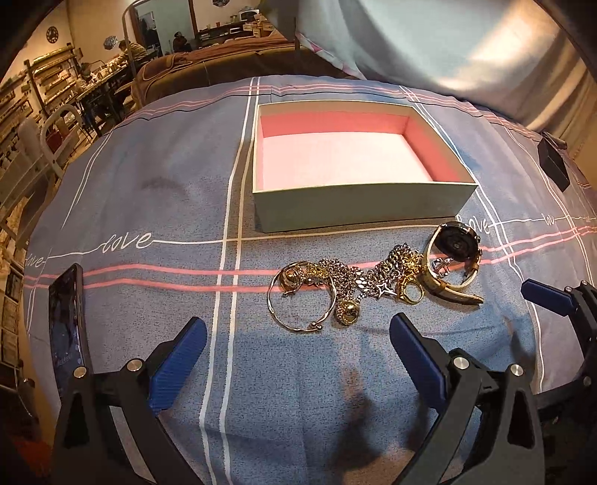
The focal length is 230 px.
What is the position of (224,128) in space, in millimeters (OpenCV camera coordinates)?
(-103, -172, 276)

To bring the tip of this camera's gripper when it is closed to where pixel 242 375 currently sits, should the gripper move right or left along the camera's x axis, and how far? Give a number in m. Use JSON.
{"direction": "left", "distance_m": 0.037}

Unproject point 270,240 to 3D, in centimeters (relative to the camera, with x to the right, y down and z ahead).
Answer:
(-2.3, -0.9, 18.9)

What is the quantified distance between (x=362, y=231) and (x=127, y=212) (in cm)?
25.4

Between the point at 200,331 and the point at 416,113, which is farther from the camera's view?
the point at 416,113

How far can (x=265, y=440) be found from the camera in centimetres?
10.6

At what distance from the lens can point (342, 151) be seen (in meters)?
0.24

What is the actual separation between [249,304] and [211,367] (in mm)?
55

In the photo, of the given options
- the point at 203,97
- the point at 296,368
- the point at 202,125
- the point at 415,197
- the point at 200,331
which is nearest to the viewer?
the point at 200,331

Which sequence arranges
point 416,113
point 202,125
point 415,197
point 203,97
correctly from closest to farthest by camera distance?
point 415,197 → point 416,113 → point 202,125 → point 203,97

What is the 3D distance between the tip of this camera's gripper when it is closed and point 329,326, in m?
0.04

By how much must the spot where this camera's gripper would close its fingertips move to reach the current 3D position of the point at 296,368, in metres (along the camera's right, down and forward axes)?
(-0.001, 0.043, 0.006)

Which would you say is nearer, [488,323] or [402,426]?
[402,426]

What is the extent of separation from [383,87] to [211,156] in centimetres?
35.6

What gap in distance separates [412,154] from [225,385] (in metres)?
0.31

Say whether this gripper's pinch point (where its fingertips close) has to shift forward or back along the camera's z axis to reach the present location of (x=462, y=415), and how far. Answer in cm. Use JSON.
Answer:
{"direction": "back", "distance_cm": 9.0}

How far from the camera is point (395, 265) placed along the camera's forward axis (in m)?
0.18

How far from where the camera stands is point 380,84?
0.35 meters

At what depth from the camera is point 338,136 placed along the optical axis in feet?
0.85

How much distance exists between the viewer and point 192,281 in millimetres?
169

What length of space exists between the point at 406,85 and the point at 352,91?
222 millimetres

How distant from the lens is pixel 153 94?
2.331ft

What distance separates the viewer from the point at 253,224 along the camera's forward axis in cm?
19.6

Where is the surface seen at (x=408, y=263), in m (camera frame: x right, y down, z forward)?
(0.090, 0.010, 0.173)

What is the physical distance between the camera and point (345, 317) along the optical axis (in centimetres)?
15.6

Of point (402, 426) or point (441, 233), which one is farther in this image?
point (441, 233)

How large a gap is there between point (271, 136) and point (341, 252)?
0.18 metres
